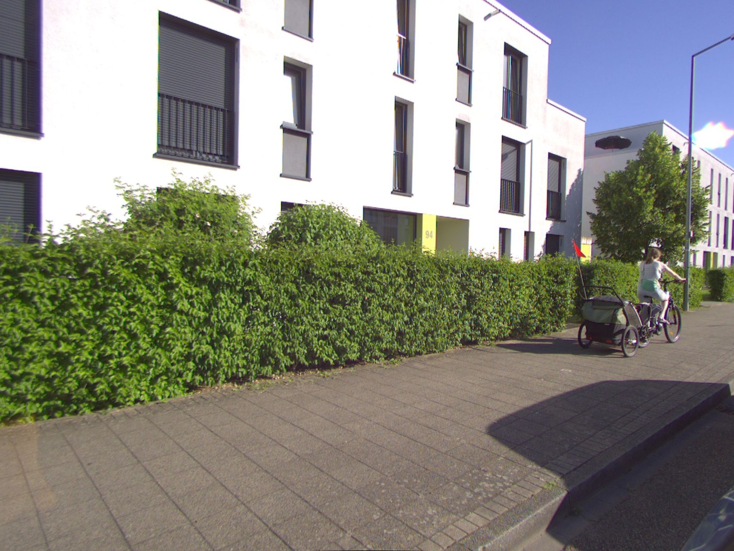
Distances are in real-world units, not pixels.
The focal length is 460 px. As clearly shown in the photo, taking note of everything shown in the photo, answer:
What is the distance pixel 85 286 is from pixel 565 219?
16568mm

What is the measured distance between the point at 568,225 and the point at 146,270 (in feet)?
53.7

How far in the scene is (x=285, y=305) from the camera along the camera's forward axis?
5.24 metres

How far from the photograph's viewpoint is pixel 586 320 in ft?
25.2

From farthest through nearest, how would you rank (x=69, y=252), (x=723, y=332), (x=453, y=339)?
(x=723, y=332)
(x=453, y=339)
(x=69, y=252)

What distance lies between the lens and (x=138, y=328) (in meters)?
4.19

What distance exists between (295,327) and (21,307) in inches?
101

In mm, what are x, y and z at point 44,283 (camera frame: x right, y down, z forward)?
(-2642, 58, 3766)

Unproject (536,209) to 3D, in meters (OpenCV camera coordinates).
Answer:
(5.86, -2.21, 15.69)

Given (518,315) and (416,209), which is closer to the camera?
(518,315)

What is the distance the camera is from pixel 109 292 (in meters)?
4.05

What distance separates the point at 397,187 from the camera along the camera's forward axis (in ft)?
38.2

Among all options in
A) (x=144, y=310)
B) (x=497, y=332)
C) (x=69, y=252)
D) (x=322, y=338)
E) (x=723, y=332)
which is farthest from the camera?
(x=723, y=332)

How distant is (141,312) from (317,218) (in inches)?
122

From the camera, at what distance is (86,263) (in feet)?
13.0

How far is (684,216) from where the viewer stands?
1678 centimetres

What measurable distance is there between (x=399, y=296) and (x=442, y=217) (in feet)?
25.8

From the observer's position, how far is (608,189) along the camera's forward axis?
18268 millimetres

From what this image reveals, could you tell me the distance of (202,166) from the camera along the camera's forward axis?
8180 mm

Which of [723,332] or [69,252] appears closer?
[69,252]

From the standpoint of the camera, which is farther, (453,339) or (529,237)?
(529,237)

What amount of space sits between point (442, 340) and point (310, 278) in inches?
101

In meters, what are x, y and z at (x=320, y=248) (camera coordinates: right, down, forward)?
(-0.59, -0.33, 5.82)
